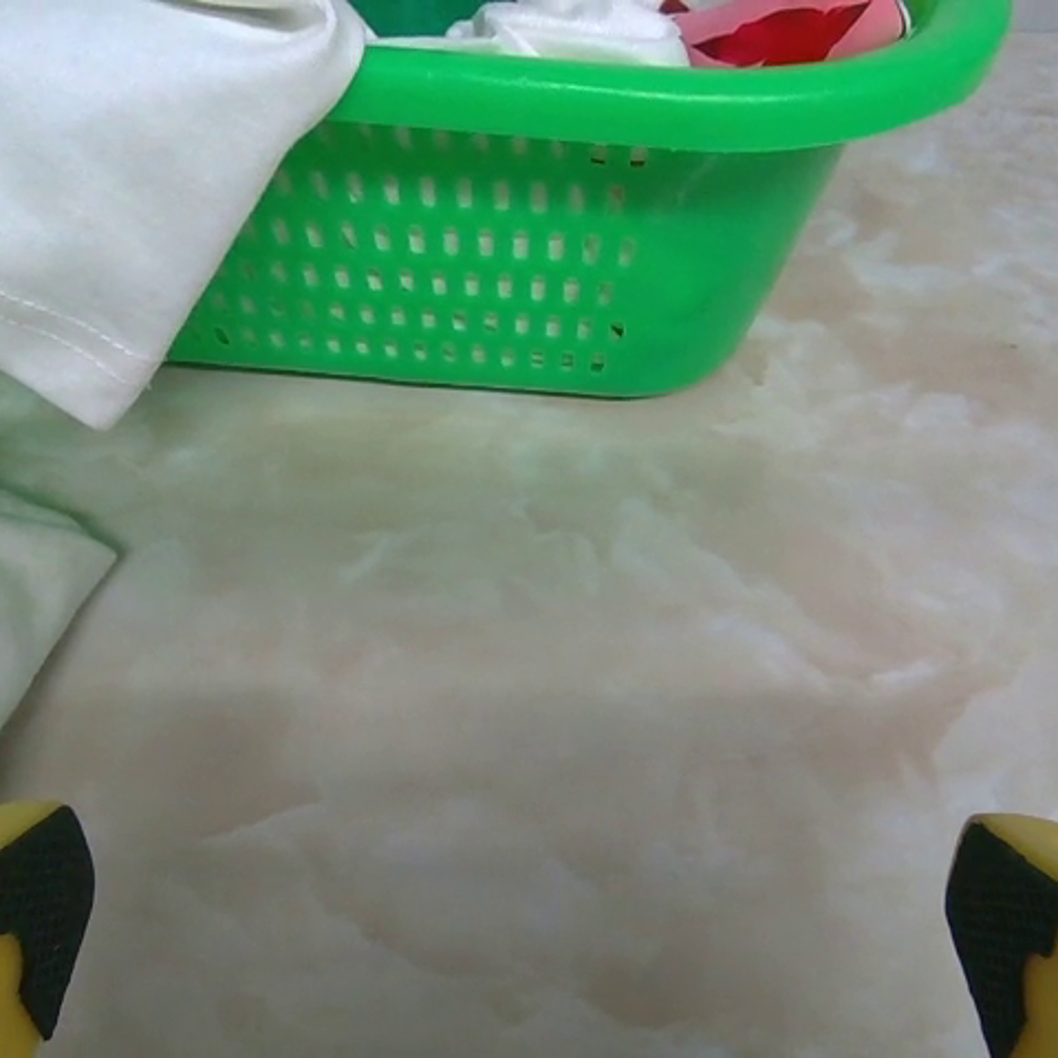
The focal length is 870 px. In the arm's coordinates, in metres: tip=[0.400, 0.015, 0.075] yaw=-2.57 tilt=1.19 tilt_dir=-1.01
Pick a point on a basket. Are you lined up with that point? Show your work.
Basket: pixel (492, 221)
Spot straight below the gripper: (507, 1002)
Offset right in the picture ≈ -0.005 m
Offset up in the picture ≈ 0.125 m
Picture right, in the arm's axes = (cos(yaw), sin(yaw)) = (cos(-2.57), sin(-2.57)) = (-0.841, -0.541)
Picture up, in the arm's axes = (-sin(yaw), cos(yaw)) = (0.541, -0.841)
Move = offset right × picture right + offset up × picture up = -0.005 × (-0.841, -0.541) + 0.125 × (0.541, -0.841) = (0.072, -0.102) m
New position = tip + move = (0.400, 0.015) + (0.072, -0.102) = (0.472, -0.087) m
Distance to move = √(0.072² + (-0.102)²) = 0.125 m
Lined up (within 0.02 m)? 0.125 ≥ 0.02, so no
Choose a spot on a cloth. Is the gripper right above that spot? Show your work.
Cloth: pixel (47, 170)
Spot straight below the gripper: (507, 1002)
Offset right in the picture ≈ -0.075 m
Offset up in the picture ≈ 0.096 m
Picture right, in the arm's axes = (cos(yaw), sin(yaw)) = (cos(-2.57), sin(-2.57)) = (-0.841, -0.541)
Picture up, in the arm's axes = (-sin(yaw), cos(yaw)) = (0.541, -0.841)
Move = offset right × picture right + offset up × picture up = -0.075 × (-0.841, -0.541) + 0.096 × (0.541, -0.841) = (0.115, -0.040) m
New position = tip + move = (0.400, 0.015) + (0.115, -0.040) = (0.515, -0.025) m
Distance to move = √(0.115² + (-0.040)²) = 0.122 m
Lined up (within 0.02 m)? 0.122 ≥ 0.02, so no
